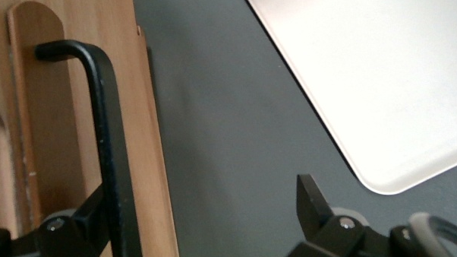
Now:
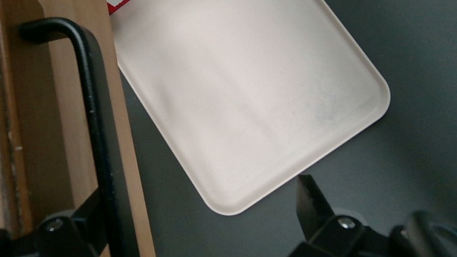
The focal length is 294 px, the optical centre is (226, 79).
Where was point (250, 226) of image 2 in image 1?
[405, 207]
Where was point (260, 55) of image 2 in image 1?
[430, 25]
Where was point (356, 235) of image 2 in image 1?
on the gripper
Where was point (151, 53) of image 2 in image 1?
[302, 19]
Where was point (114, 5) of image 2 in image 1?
out of view
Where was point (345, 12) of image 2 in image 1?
out of view
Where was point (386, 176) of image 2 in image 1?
out of view
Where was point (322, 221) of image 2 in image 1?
on the gripper
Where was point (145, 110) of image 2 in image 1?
[292, 79]
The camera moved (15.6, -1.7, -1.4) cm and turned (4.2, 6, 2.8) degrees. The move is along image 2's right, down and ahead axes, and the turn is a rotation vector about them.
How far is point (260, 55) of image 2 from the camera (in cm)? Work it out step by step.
Match in image 1: (430, 25)
Lens distortion: small
Without the rotation = (430, 25) rotated by (-4.2, -6, -2.8) degrees = (383, 41)
Disparity in x = 383 - 260 = 123 px
Pixels from centre = 383 - 226 = 157 px
Depth = (focal length * move right - pixels from centre * move ahead) / disparity = (294 * 15.6 - 157 * (-1.4)) / 123 = (4586.4 - (-219.8)) / 123 = 4806.2 / 123 = 39.1 cm
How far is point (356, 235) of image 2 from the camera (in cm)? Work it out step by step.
Match in image 1: it moves with the camera, so can't triangulate
Depth ≈ 8.8 cm
